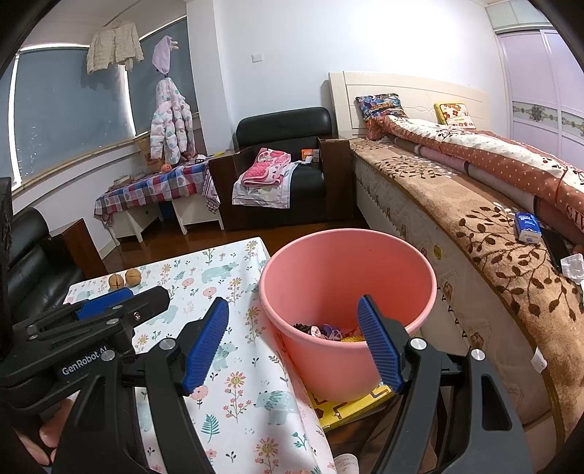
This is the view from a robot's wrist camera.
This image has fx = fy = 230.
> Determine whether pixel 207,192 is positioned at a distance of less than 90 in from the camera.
yes
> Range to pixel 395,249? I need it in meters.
0.319 m
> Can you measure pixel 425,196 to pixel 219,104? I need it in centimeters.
188.0 cm
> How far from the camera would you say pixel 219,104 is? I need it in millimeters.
1670 mm
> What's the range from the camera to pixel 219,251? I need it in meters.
0.410 m
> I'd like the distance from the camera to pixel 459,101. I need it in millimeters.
1397 mm
